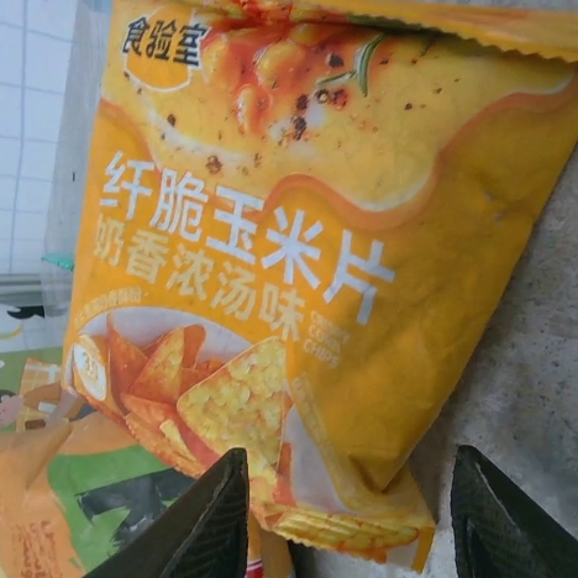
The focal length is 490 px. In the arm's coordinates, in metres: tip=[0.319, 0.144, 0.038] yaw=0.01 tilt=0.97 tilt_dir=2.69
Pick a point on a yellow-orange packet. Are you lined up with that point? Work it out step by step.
Yellow-orange packet: at (313, 247)
Going straight down, the gripper lands at: (393, 459)
Error right in the image ~ -0.013 m
Error up in the image ~ 0.044 m
Image right, in the arm's axes = (cos(yaw), sin(yaw)) = (cos(0.01), sin(0.01)) = (1.000, 0.010)
Image up, in the arm's axes = (-sin(yaw), cos(yaw)) = (-0.010, 1.000)
Move = error right * image right + error up * image up = -0.013 * (1.000, 0.010) + 0.044 * (-0.010, 1.000) = (-0.013, 0.044) m
New position = tip + move = (0.319, 0.144) + (-0.013, 0.044) = (0.306, 0.188) m
Length of the move = sqrt((-0.013)**2 + 0.044**2) = 0.046 m
Lined up (within 0.02 m)? 0.046 >= 0.02, so no
